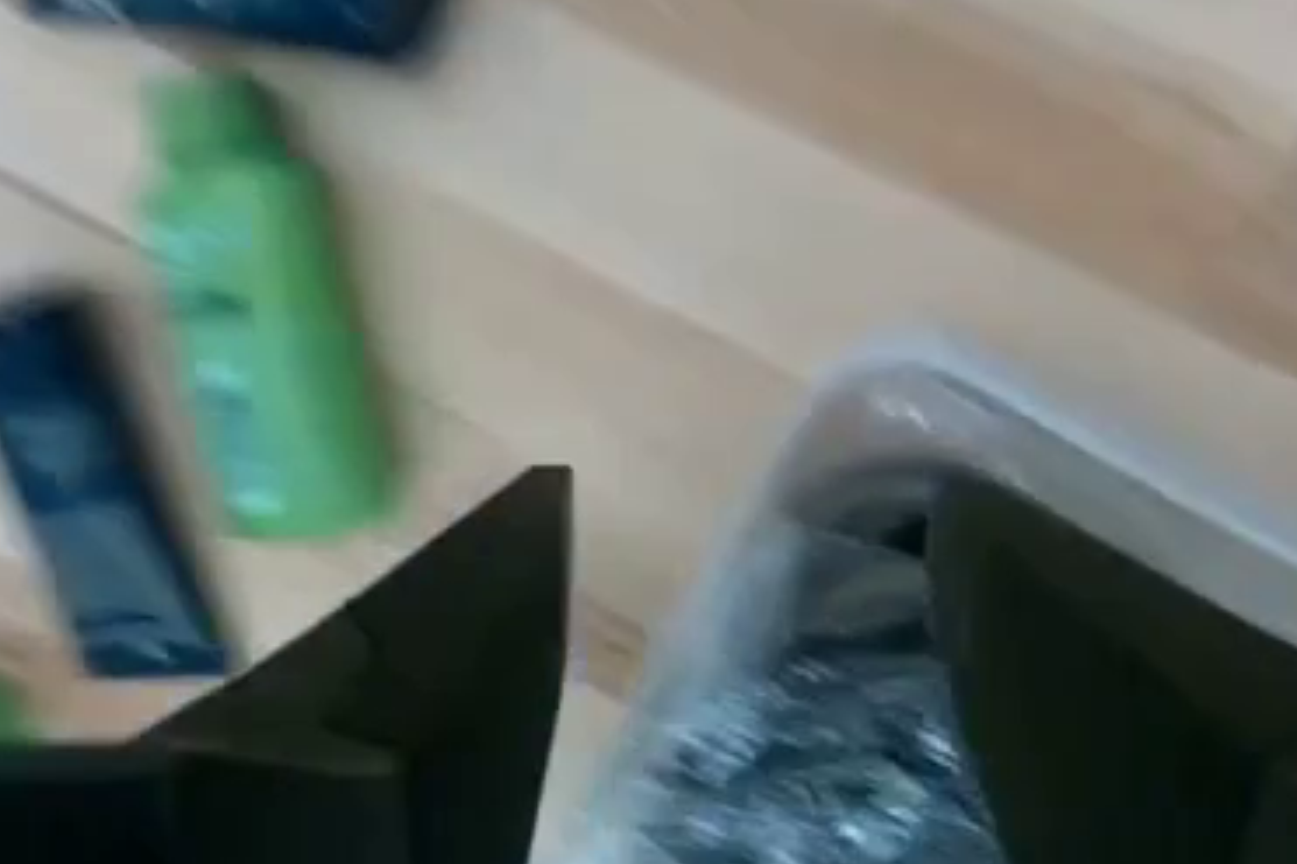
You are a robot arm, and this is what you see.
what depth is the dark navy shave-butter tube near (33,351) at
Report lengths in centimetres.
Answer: 24.6cm
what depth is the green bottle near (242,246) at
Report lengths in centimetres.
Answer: 22.9cm
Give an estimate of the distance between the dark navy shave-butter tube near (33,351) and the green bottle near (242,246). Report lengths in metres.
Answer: 0.058m
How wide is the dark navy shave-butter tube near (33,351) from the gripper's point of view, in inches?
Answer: 1.2in
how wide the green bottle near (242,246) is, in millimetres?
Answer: 35mm
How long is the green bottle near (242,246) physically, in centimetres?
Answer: 9.7cm
